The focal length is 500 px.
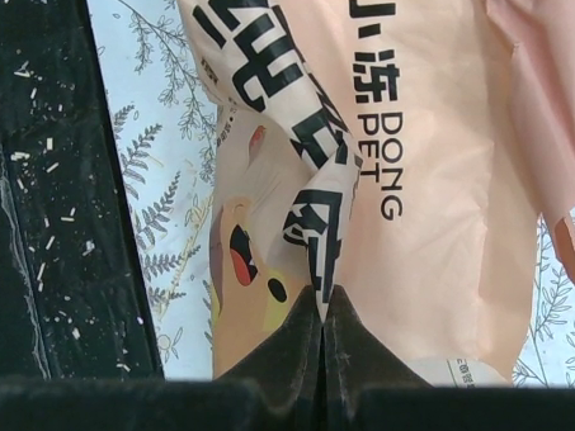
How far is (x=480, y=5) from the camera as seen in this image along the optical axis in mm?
126

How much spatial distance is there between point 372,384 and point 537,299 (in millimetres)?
210

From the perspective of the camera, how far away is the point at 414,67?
0.138 m

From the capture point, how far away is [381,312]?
15.1 cm

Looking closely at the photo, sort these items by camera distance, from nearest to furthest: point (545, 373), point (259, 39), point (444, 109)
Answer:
1. point (259, 39)
2. point (444, 109)
3. point (545, 373)

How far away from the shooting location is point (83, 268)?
29.9 centimetres

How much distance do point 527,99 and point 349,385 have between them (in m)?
0.088

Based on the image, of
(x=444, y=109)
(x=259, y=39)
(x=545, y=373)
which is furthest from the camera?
(x=545, y=373)

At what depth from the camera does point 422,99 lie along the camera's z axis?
0.460 feet

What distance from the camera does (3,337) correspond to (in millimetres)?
304

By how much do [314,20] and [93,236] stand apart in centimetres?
20.8

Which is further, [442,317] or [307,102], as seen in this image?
[442,317]

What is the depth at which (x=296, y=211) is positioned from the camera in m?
0.118

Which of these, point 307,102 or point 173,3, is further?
point 173,3

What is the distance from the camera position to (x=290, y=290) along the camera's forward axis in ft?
0.509

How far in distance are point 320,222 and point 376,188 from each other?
3.8 centimetres

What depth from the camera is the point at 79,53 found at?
30.2cm

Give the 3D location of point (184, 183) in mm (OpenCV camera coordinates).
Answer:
(-57, -18, 285)

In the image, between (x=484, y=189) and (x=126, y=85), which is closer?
(x=484, y=189)

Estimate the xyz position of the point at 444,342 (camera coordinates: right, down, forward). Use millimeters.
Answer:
(50, 40, 153)

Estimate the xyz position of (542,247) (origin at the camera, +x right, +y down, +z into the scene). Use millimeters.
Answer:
(133, 17, 249)

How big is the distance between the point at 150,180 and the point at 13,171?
0.086 metres

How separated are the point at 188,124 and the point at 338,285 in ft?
0.576
